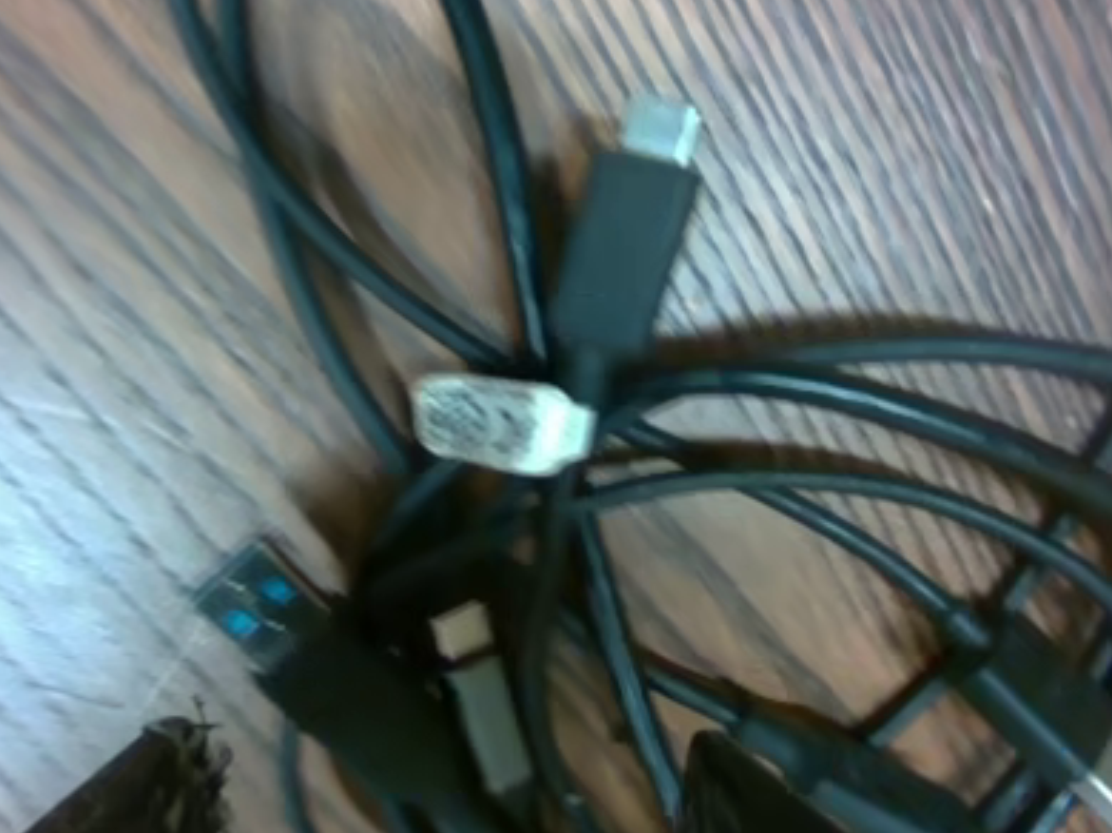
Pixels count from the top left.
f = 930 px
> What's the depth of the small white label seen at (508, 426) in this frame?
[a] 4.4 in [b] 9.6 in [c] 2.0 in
a
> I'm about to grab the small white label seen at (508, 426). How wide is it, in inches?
0.4 in
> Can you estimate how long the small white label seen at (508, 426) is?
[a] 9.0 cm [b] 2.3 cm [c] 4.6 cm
b
